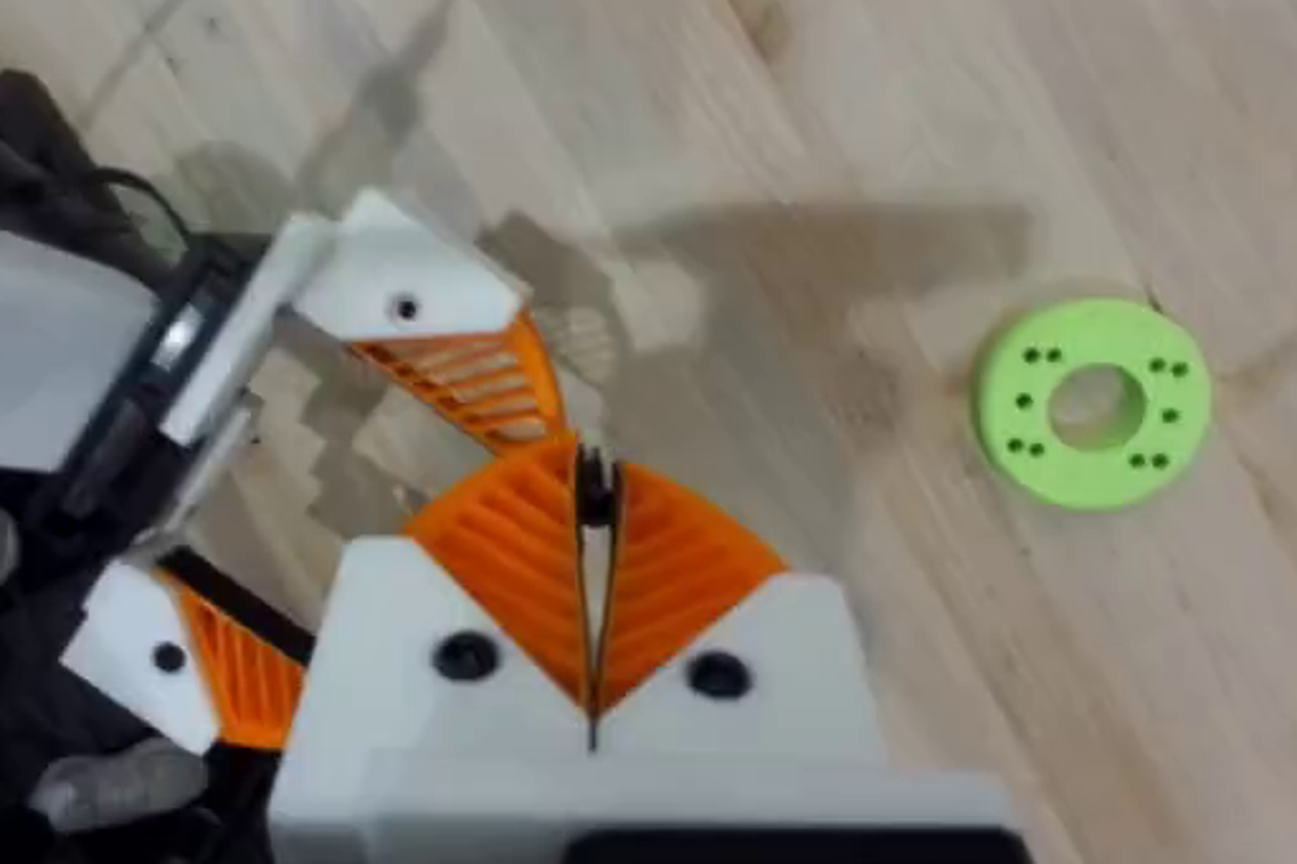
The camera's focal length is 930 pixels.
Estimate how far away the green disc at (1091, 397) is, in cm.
38.9
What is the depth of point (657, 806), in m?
0.11
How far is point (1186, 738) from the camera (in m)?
0.42
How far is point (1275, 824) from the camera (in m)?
0.43
